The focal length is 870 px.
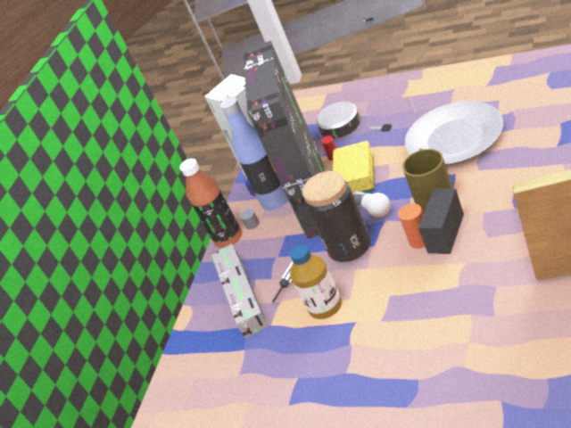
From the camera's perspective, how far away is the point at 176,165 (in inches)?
83.16

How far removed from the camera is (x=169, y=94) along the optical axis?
11.902 ft

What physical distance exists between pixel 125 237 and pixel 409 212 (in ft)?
2.439

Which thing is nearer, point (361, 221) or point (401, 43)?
point (361, 221)

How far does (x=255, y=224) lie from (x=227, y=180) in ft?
4.631

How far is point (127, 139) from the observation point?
193.3 cm

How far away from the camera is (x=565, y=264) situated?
124.3 cm

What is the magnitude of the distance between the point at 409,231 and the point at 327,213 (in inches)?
5.31

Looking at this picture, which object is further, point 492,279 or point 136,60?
point 136,60

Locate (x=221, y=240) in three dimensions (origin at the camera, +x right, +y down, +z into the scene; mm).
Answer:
(-116, 48, 1585)

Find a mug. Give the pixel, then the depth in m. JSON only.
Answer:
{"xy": [427, 180], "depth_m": 1.413}

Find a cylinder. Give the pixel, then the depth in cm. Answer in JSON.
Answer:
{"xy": [249, 218], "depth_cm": 159.4}

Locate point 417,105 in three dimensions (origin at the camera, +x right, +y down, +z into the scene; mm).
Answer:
(259, -213, 1714)

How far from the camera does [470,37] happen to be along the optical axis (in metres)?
3.122

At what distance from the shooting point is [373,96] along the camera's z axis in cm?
179.3

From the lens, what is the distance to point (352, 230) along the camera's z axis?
55.46 inches

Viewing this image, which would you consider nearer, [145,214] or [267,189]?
[267,189]

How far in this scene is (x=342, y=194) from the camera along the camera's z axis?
137.2 cm

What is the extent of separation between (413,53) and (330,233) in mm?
1918
